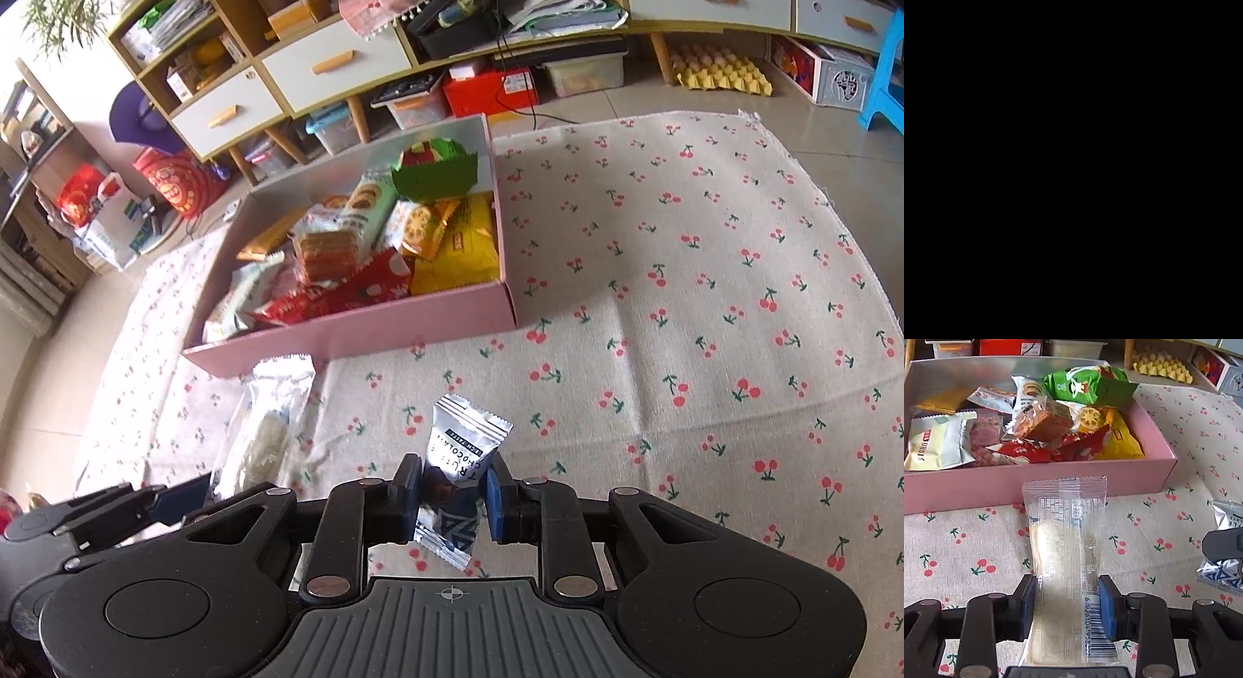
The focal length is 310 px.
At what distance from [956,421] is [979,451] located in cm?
5.4

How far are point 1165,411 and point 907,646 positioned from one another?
0.414m

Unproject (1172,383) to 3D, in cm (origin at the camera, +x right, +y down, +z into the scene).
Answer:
(41.4, -52.1, 117.3)

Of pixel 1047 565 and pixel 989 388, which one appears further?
pixel 989 388

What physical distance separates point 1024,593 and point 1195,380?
56.45 inches

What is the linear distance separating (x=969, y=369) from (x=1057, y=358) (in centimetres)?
10.9

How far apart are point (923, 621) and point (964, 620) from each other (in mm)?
13

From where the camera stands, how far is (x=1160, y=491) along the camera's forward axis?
0.295m

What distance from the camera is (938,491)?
0.703ft

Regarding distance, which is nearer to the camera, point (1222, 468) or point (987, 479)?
point (987, 479)

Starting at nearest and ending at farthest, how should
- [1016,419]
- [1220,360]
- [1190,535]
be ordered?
[1016,419], [1190,535], [1220,360]

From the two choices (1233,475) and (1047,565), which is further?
(1233,475)

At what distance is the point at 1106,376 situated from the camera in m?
0.283

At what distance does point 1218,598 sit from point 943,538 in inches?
8.88

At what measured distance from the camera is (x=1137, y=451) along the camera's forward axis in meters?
0.307

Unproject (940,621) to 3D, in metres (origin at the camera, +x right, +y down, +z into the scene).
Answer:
(-0.041, 0.035, 0.085)

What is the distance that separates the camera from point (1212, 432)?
0.397 metres

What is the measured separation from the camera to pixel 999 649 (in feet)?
0.573

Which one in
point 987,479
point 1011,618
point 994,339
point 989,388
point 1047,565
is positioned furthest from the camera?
point 994,339

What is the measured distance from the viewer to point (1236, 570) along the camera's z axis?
16.9cm

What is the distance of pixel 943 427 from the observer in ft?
0.781

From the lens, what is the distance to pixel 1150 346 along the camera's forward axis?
4.218 feet

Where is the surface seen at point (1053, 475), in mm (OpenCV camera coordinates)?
(-16, -25, 236)
